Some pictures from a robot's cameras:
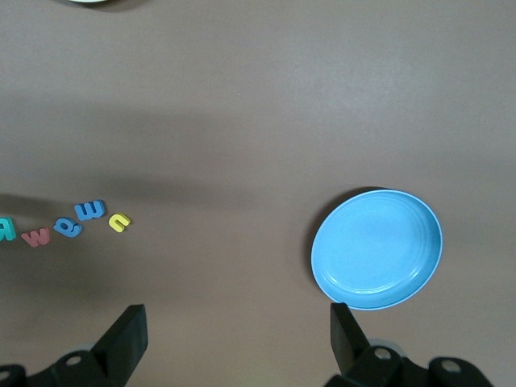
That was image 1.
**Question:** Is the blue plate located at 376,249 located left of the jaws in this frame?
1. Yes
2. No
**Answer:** 2

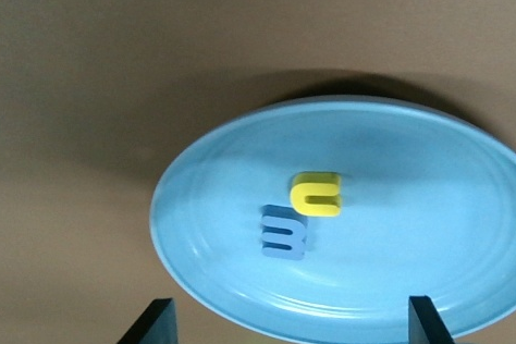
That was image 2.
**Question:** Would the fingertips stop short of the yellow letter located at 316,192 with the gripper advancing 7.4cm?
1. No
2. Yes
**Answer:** 1

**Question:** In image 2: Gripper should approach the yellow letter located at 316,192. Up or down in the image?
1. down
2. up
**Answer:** 2

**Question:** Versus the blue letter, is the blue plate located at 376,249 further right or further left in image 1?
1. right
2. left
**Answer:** 1

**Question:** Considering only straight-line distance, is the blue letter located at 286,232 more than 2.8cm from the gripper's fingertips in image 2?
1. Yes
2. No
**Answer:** 1

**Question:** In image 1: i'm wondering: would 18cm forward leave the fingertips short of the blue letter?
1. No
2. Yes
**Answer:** 2

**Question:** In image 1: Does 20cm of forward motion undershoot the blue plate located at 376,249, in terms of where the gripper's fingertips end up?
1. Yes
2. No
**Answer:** 1

